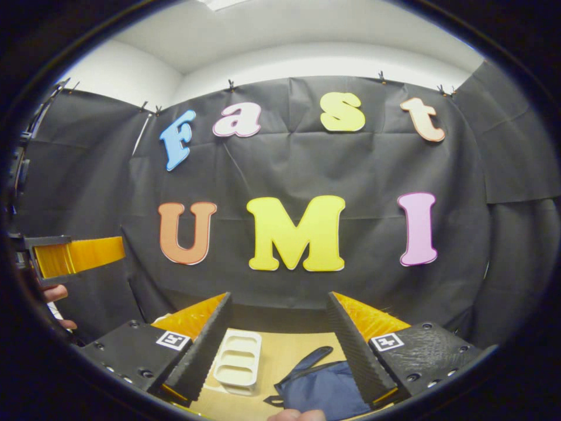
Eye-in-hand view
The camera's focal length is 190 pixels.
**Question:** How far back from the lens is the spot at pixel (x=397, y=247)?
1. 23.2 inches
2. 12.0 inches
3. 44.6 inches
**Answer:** 1

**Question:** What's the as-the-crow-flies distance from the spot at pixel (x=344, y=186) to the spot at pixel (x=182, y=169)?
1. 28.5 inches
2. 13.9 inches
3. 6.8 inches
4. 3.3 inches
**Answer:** 1

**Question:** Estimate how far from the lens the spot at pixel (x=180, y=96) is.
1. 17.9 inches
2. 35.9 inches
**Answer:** 2

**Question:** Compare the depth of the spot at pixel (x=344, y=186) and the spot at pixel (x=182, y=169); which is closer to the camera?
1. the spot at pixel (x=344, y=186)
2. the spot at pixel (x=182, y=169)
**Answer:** 1

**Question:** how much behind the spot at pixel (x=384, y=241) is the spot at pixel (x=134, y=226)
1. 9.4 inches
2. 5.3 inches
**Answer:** 1

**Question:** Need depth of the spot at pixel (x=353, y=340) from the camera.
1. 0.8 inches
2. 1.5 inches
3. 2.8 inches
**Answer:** 3

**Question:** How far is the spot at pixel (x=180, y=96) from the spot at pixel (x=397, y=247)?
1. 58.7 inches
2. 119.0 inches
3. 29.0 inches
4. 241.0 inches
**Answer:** 1

